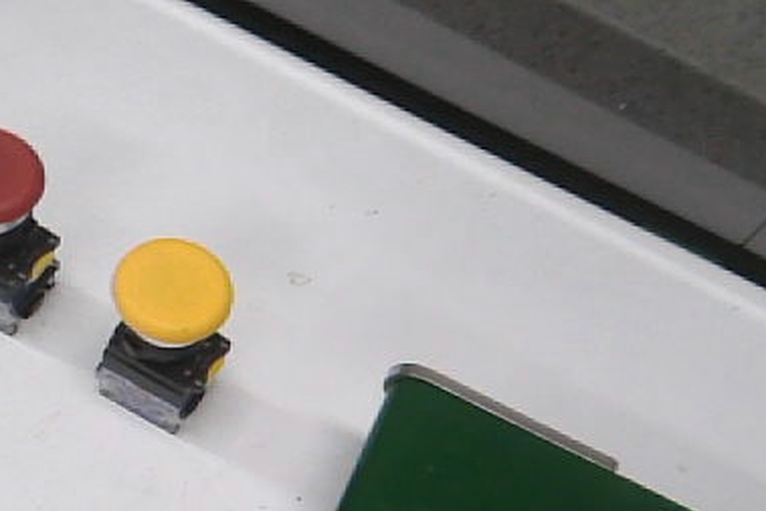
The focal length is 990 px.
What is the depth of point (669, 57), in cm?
40.0
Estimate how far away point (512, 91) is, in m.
0.454
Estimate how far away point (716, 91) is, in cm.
40.4
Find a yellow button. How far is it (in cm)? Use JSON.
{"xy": [172, 289], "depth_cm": 31.5}
